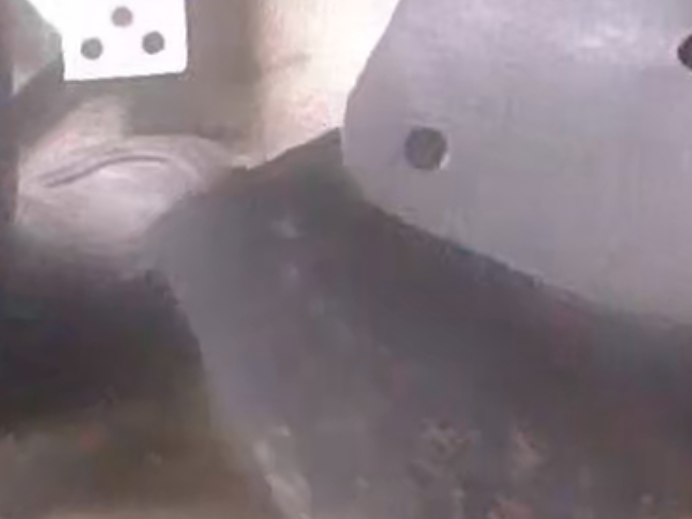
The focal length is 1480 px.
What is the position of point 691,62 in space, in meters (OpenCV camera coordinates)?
(0.084, -0.048, 0.358)

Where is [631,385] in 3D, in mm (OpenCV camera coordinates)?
(78, 34, 417)

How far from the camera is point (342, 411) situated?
0.419 meters

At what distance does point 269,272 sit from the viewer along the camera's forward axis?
43.3 centimetres

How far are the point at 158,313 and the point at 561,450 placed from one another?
1.004 ft

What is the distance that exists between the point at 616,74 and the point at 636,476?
4.50 inches

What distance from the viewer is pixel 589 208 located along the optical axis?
35.0 centimetres

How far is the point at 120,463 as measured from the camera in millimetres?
696

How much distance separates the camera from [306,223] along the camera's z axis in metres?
0.437

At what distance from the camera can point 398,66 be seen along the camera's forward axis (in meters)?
0.358

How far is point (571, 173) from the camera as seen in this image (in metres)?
0.352

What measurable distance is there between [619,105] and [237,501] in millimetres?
383

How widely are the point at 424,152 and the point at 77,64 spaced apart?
0.428 meters

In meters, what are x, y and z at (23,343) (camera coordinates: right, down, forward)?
(-0.150, 0.039, 0.688)

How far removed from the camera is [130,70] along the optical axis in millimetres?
744

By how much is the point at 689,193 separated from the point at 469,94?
0.185ft

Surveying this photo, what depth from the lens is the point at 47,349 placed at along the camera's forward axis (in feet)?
2.259
